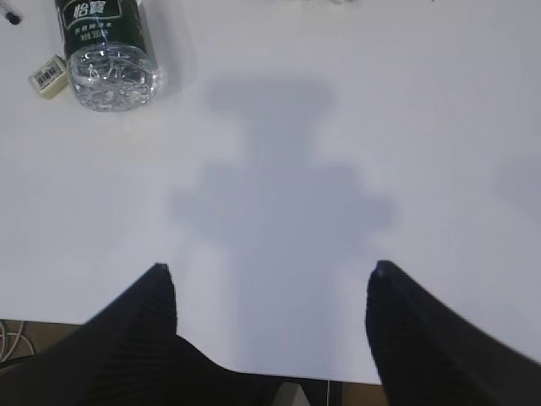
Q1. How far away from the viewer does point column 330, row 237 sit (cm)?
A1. The range from the camera to point column 330, row 237 is 30.5 cm.

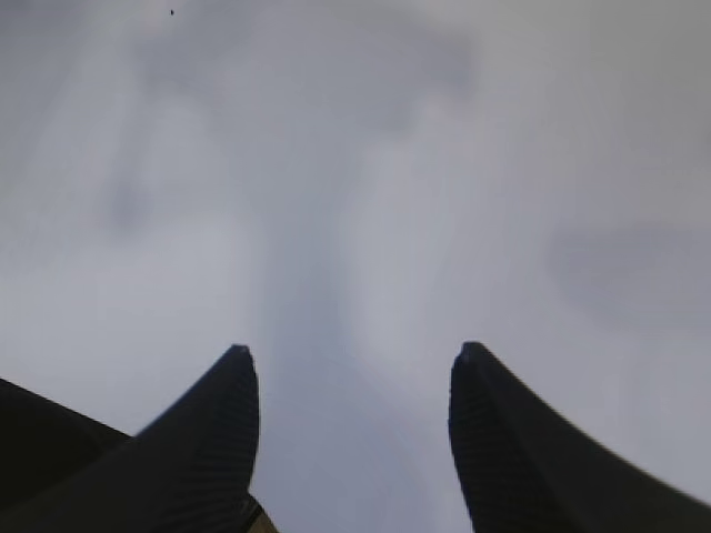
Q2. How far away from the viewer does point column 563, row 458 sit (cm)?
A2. The range from the camera to point column 563, row 458 is 7.5 cm.

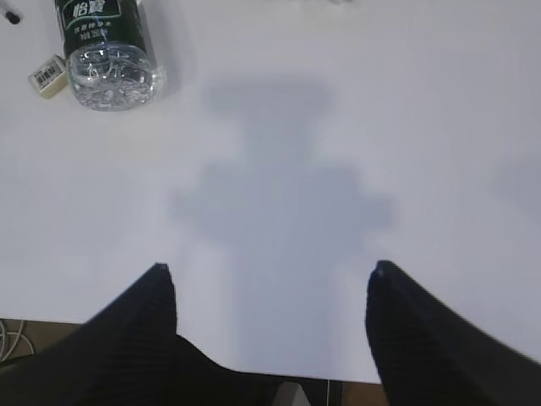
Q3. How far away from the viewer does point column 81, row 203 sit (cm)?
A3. The range from the camera to point column 81, row 203 is 34.2 cm.

